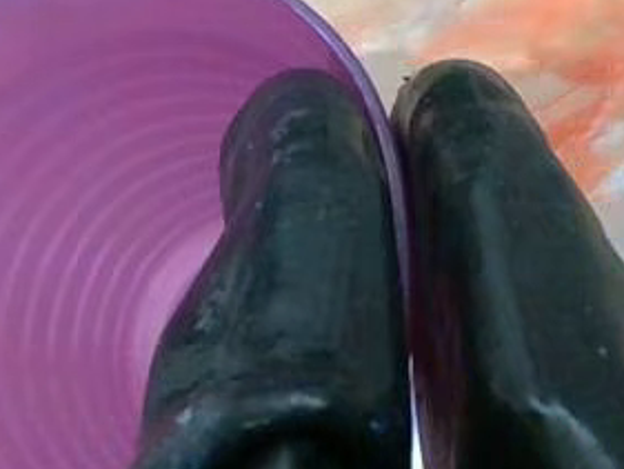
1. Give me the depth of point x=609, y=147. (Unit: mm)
293 mm.
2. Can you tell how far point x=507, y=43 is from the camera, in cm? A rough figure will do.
Approximately 33 cm.
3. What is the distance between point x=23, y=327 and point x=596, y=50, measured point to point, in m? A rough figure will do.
It comes to 0.25 m.
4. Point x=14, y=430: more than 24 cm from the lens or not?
no
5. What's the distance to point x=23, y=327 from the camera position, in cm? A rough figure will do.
Somewhere near 13 cm.
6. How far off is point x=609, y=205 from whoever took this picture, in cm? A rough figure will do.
Around 28 cm.
